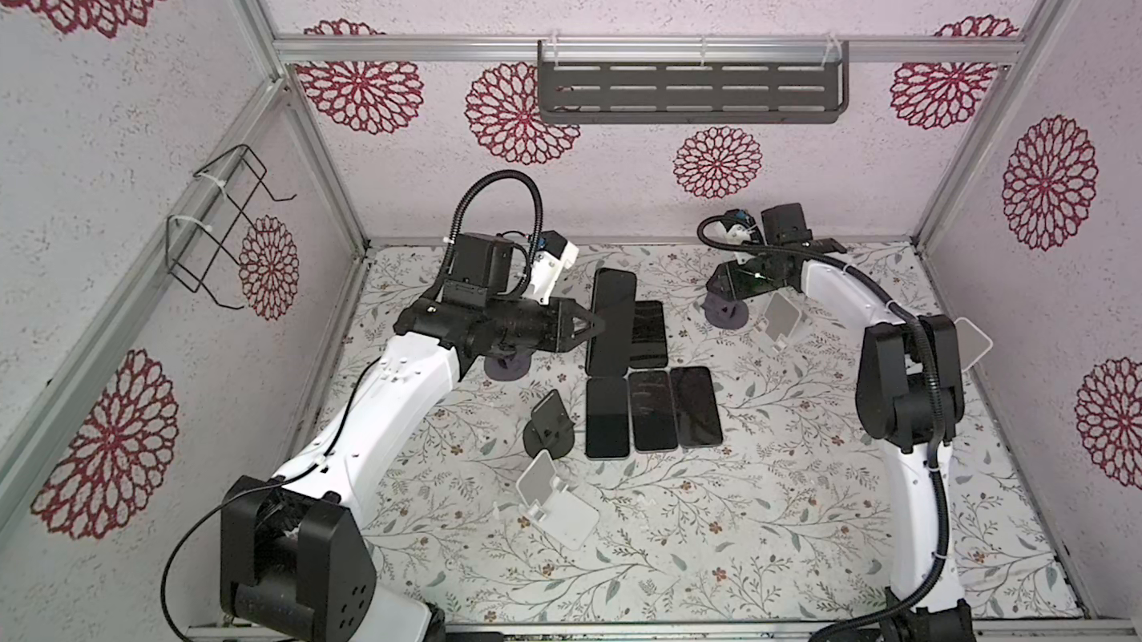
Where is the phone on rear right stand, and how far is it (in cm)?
(649, 392), 100.7 cm
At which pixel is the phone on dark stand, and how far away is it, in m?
(607, 395), 0.997 m
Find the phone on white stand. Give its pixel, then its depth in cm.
(643, 320), 110.3 cm
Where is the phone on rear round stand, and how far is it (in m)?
(694, 391), 1.014 m
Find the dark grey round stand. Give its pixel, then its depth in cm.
(551, 429), 91.2 cm
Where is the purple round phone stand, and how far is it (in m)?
(506, 368), 1.009 m
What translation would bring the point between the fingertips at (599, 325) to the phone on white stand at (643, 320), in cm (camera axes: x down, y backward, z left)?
0.5, -30.6, -7.3
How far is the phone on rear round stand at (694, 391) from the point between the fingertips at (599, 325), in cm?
29.3
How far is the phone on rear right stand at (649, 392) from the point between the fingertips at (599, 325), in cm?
25.5
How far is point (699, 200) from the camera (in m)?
1.22
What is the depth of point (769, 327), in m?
1.07
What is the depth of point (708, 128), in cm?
109.7
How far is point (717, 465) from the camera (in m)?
0.93
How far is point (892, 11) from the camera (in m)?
0.93
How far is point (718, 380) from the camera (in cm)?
102.6
